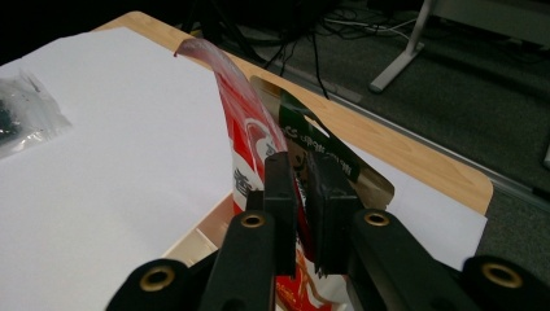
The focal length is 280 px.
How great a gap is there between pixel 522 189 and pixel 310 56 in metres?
1.17

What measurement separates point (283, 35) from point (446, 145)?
110.6 centimetres

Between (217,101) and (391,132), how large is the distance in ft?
0.89

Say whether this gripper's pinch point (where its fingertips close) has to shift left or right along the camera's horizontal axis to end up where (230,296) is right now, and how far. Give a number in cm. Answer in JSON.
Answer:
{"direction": "left", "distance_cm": 1.6}

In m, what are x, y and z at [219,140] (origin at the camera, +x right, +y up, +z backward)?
(-0.077, 0.021, -0.399)

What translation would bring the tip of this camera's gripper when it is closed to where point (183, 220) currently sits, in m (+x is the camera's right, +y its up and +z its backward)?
(-0.115, -0.069, -0.214)

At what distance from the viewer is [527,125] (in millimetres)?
1282

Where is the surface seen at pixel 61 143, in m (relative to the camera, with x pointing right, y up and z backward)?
(-0.305, 0.018, -0.401)

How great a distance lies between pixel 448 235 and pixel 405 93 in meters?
1.27

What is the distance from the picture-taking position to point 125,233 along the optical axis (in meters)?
0.32

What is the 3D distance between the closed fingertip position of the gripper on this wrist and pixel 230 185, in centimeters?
25.2

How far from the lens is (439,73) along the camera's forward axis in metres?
1.51

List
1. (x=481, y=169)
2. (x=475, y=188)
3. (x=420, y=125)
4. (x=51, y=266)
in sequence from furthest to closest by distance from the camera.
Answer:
(x=420, y=125), (x=481, y=169), (x=475, y=188), (x=51, y=266)

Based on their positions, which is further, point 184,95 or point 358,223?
point 184,95

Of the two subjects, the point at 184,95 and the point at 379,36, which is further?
the point at 379,36

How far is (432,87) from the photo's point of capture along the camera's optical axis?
1446 millimetres

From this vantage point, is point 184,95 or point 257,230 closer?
point 257,230

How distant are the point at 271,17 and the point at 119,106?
4.726 ft

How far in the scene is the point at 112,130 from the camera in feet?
1.36

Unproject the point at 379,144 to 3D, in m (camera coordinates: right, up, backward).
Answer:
(0.152, 0.016, -0.408)

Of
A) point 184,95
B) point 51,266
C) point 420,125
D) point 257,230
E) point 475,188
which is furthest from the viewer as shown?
point 420,125

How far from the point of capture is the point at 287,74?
1545 mm

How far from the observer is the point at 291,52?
5.451 ft

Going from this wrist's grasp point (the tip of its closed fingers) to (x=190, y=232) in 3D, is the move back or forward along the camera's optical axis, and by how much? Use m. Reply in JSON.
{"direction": "forward", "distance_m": 0.150}

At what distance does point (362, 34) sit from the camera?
1750 mm

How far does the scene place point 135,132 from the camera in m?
0.41

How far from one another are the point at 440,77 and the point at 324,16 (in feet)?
2.77
